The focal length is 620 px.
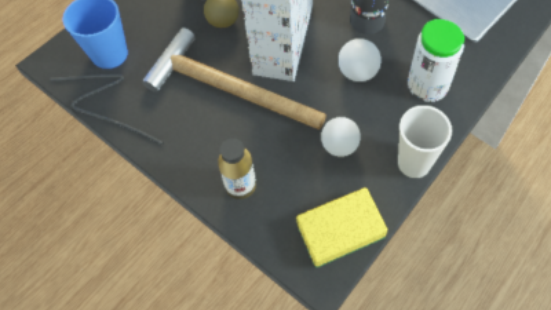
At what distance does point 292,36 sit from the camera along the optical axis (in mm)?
879

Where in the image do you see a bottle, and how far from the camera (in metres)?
(236, 170), 0.819 metres

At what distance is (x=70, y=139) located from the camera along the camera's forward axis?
6.260 feet

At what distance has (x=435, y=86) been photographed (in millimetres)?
902

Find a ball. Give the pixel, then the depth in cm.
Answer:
[360, 59], 91.8 cm

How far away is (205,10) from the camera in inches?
39.22

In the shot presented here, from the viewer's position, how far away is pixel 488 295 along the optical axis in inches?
64.45

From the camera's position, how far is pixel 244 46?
1.01 metres

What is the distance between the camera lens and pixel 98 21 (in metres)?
0.99

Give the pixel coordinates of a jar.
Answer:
[435, 59]
